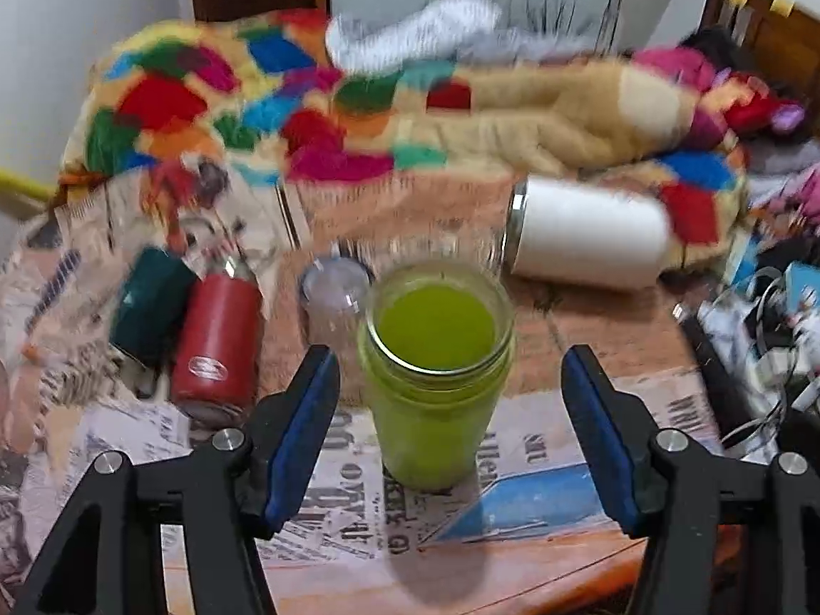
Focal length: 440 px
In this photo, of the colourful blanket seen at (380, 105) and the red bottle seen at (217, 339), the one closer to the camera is the red bottle.
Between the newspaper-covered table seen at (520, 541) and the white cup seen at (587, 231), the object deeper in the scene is the white cup.
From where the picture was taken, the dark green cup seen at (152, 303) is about 28 centimetres away.
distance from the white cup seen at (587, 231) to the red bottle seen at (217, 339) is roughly 29 centimetres
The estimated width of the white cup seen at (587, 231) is 9 centimetres.
